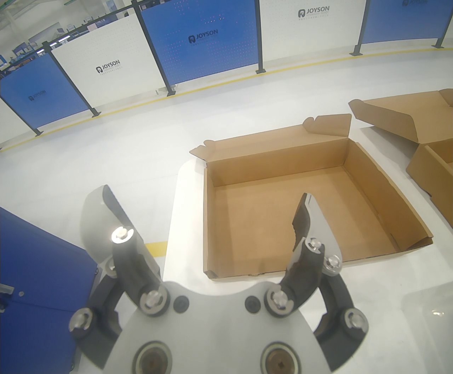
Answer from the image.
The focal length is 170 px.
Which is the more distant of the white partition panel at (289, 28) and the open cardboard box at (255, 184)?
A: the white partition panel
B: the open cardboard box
A
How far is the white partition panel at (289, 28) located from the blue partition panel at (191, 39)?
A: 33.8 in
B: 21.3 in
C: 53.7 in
C
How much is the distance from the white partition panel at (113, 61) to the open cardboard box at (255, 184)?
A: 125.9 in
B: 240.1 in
A
